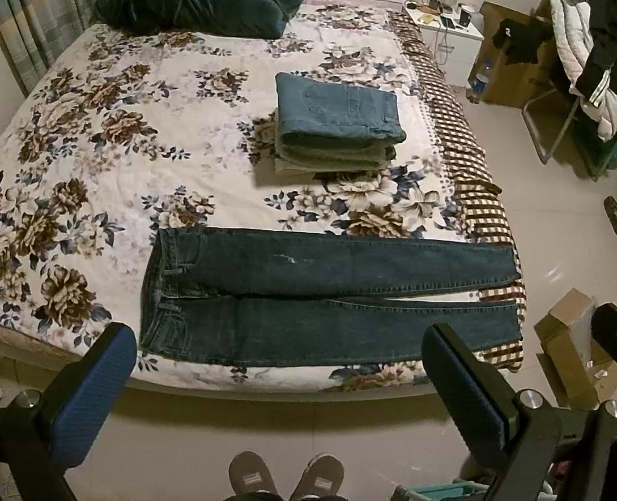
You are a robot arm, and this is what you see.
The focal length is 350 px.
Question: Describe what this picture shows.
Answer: A pair of dark jeans lies flat on a bed with a floral sheet, next to a stack of folded clothes, with dark gripper fingers in the foreground and a person's shoes at the bottom.

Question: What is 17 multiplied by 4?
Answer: 17 multiplied by 4 is 68.

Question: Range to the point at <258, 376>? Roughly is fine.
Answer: around 71 centimetres

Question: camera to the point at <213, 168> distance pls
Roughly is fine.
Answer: around 90 centimetres

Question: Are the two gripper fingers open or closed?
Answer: They are open, with a wide gap between them.

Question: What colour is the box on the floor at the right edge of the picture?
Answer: The box is brown.

